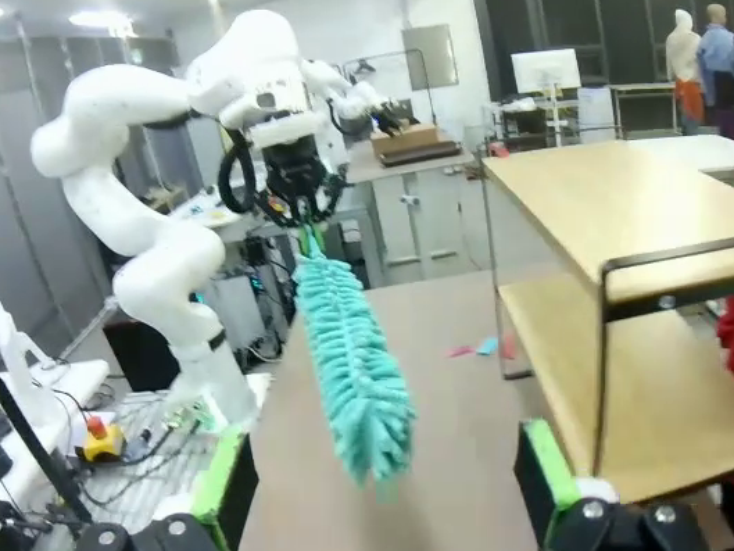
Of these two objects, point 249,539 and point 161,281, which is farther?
point 161,281

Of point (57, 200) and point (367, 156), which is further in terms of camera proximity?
point (57, 200)

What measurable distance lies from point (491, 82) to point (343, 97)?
3864 millimetres

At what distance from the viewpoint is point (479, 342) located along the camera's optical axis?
852 mm

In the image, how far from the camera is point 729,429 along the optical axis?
33.7cm

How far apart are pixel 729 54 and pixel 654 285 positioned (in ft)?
15.510

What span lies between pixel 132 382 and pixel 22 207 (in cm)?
171.1

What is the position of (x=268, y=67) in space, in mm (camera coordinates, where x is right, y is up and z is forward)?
(-129, 276, 613)

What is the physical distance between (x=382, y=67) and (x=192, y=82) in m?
5.060

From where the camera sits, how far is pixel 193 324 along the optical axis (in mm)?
901

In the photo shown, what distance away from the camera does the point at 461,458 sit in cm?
61.0

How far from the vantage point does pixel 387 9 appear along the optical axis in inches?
196.26

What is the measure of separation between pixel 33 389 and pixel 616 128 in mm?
5903

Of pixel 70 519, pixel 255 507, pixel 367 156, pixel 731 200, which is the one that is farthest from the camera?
pixel 367 156

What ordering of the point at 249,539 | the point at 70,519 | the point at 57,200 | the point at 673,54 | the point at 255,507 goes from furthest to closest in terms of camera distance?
the point at 673,54
the point at 57,200
the point at 70,519
the point at 255,507
the point at 249,539

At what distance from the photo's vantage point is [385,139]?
7.809 ft

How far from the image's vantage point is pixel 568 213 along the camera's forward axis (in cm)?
37.7

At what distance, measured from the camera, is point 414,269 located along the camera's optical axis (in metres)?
3.393

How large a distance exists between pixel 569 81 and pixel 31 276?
5.227 meters

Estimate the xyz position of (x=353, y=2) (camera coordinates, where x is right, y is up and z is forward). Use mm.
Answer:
(-148, 2993, 4905)

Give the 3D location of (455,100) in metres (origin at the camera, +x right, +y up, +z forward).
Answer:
(1.027, 2.032, 5.498)

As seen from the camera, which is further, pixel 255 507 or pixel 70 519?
pixel 70 519

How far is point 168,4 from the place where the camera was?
4046 millimetres
